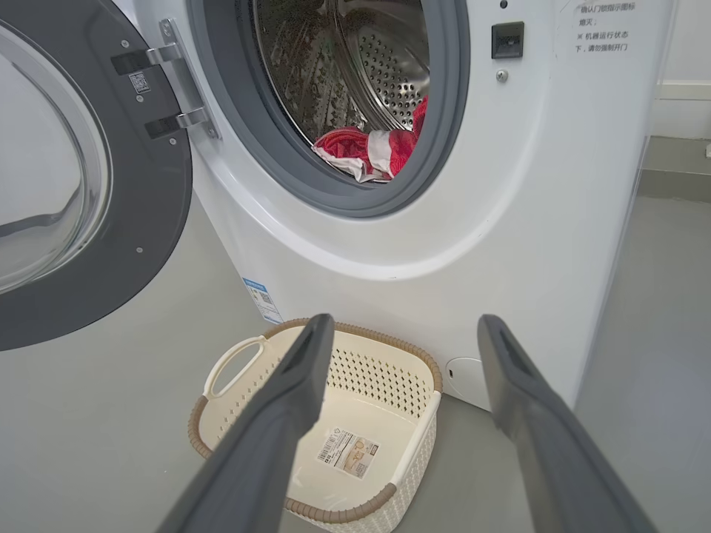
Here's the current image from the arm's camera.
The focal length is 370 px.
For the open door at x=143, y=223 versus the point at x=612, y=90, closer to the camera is the point at x=612, y=90.
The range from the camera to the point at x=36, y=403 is 727mm.
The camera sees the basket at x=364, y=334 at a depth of 493mm.
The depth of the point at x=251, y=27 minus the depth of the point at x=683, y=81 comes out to -282mm.
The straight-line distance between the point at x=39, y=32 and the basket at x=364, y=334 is 468mm.
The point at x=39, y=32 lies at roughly 359mm from the camera.
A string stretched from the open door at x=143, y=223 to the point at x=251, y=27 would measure 273mm.
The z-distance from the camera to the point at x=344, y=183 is 452mm.
